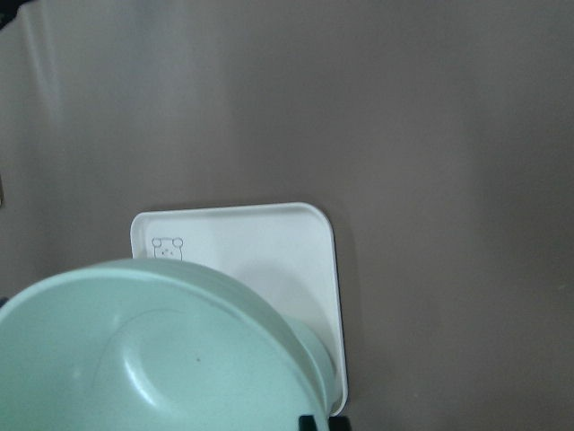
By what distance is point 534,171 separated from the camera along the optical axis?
1.002 feet

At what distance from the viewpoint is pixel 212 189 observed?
48.8 centimetres

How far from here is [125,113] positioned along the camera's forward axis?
0.565 meters

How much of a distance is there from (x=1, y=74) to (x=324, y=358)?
770 mm

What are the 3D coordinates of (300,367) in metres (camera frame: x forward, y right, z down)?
(0.162, 0.005, 0.060)

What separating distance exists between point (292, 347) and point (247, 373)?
0.118ft

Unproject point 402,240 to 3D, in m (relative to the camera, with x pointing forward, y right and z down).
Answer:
(0.367, 0.101, 0.023)

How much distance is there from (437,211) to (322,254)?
119 millimetres

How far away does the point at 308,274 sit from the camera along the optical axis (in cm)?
42.3

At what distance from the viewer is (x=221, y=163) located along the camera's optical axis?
1.562 feet

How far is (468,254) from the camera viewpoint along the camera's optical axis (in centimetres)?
33.7

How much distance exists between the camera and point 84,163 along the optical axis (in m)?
0.632

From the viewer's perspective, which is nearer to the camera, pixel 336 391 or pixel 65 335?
pixel 65 335

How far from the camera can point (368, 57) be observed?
1.202ft

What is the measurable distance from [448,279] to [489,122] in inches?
5.13

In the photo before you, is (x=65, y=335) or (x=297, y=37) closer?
(x=65, y=335)

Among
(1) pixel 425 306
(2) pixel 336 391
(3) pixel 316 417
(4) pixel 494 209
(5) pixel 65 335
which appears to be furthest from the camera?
(2) pixel 336 391

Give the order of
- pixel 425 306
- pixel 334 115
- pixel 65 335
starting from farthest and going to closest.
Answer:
pixel 334 115
pixel 425 306
pixel 65 335

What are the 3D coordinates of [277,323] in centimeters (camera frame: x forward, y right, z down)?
(17.6, -0.4, 4.6)

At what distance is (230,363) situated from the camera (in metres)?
0.194

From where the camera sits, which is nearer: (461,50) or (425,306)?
(461,50)

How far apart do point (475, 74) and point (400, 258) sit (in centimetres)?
16.2

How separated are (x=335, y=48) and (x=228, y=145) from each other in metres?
0.159
